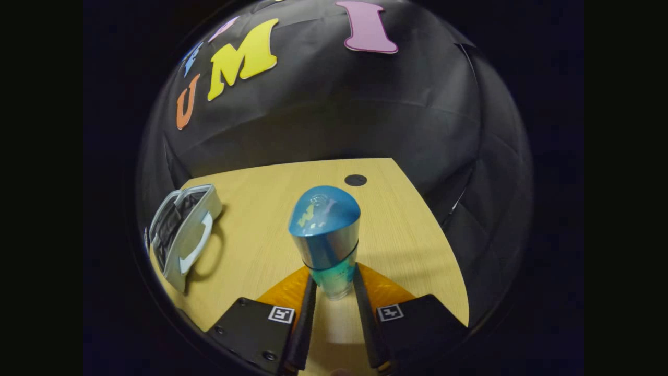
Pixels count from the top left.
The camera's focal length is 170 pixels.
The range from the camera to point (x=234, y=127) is 52.4 centimetres.
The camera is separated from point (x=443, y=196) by 68.6 centimetres.
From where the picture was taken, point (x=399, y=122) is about 49.5 centimetres away.
